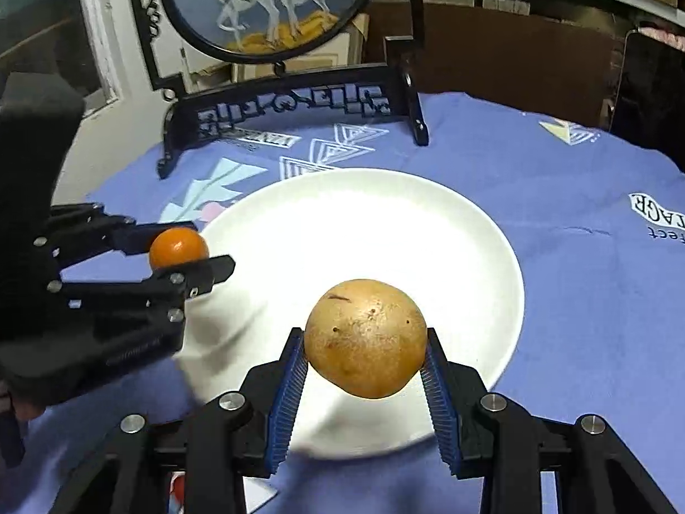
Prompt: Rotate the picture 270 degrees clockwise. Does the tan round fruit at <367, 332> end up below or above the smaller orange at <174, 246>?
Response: Above

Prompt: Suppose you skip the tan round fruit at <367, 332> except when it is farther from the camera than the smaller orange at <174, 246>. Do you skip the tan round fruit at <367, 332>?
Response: Yes

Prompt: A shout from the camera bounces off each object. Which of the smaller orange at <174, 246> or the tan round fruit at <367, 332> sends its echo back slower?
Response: The smaller orange

